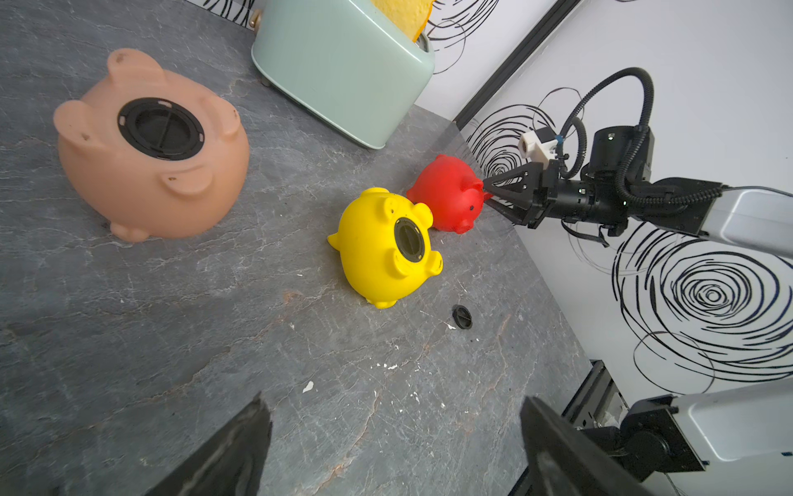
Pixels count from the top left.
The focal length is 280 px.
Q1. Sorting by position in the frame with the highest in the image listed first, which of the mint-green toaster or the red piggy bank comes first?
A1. the mint-green toaster

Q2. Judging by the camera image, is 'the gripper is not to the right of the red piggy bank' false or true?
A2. true

